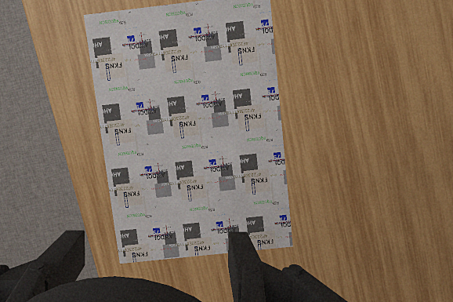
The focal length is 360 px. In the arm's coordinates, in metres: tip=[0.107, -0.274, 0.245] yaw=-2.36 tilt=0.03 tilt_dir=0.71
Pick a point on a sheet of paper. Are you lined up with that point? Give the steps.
Sheet of paper: at (190, 126)
Spot straight below the gripper: (189, 142)
Gap right in the picture: about 0.002 m
Gap up in the picture: about 0.018 m
Picture right, in the arm's axes = (cos(yaw), sin(yaw)) = (cos(-2.36), sin(-2.36)) = (-0.710, -0.704)
Picture up, in the arm's axes = (-sin(yaw), cos(yaw)) = (0.704, -0.710)
Move = gap right * picture right + gap up * picture up = 0.002 * (-0.710, -0.704) + 0.018 * (0.704, -0.710) = (0.011, -0.014) m
New position = tip + move = (0.107, -0.274) + (0.011, -0.014) = (0.118, -0.288) m
Distance to move = sqrt(0.011^2 + (-0.014)^2) = 0.018 m
Lined up (within 0.02 m)? 0.018 < 0.02, so yes
